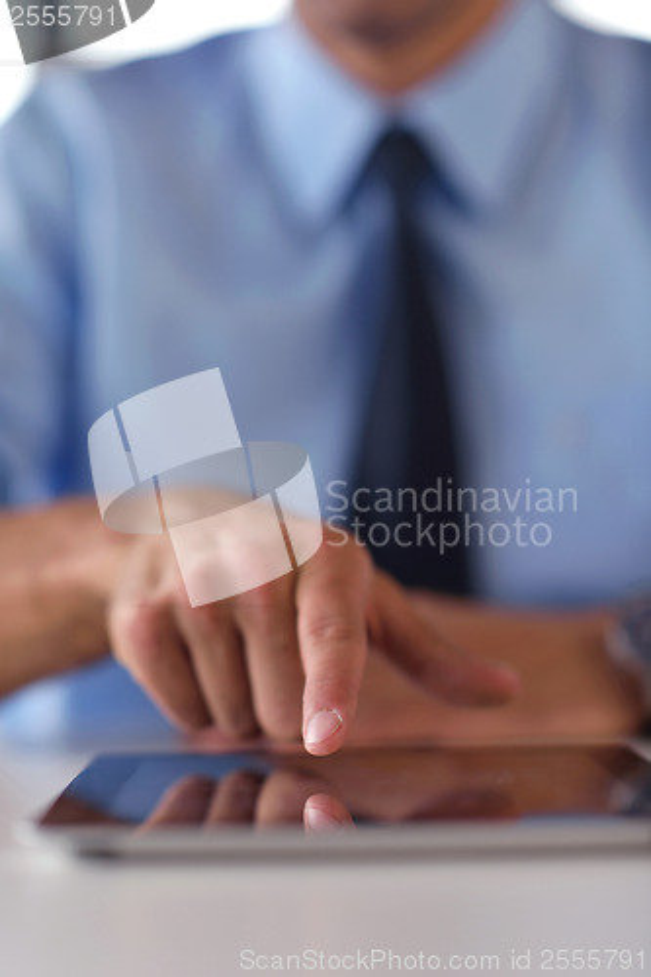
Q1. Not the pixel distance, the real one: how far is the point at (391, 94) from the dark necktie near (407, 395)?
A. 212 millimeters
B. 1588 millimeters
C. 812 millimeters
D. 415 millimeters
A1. A

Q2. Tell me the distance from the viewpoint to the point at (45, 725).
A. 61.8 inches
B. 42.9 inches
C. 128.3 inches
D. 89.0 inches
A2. B

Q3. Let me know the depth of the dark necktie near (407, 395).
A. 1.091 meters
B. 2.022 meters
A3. A

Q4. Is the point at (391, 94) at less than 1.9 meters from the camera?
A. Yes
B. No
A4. A

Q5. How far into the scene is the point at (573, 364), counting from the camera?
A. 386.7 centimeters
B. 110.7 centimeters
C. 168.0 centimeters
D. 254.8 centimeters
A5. B

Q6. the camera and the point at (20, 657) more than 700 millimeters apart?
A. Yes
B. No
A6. A

